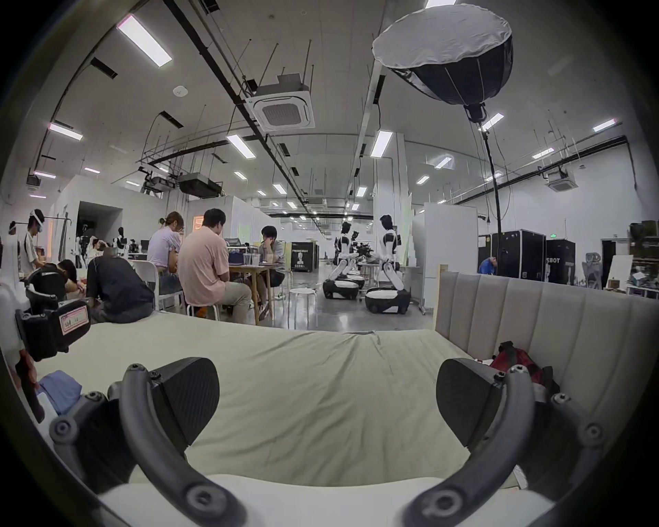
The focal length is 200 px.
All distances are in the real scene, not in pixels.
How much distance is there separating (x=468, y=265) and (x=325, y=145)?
234.85 inches

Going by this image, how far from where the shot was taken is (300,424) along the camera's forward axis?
0.368m

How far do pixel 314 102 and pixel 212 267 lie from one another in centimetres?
509.4

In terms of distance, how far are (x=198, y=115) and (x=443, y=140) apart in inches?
309.07

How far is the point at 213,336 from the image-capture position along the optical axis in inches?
31.67

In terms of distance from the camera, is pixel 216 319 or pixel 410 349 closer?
pixel 410 349

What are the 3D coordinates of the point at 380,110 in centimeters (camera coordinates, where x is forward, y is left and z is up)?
(429.8, -144.9, 434.7)

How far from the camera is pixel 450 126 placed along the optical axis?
4.233 meters

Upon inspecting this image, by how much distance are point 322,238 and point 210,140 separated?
18.370ft

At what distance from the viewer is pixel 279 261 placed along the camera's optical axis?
2689 millimetres

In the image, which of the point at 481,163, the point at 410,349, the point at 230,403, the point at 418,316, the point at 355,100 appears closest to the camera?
the point at 230,403

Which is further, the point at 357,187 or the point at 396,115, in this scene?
the point at 357,187

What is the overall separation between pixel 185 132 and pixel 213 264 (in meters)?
6.520

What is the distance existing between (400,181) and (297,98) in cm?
433.4

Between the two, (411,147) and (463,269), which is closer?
(463,269)

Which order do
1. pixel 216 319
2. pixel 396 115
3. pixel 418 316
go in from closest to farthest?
1. pixel 216 319
2. pixel 418 316
3. pixel 396 115

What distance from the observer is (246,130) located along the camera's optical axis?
426.4cm

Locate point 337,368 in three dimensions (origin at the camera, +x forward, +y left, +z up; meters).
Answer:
(0.646, -0.028, -0.381)

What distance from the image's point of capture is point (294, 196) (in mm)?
8054

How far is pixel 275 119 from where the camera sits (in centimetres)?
272.5

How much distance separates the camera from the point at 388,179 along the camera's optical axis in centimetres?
569.7

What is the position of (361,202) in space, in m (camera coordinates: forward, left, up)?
(7.526, -1.269, 2.471)

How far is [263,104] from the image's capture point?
2.308m
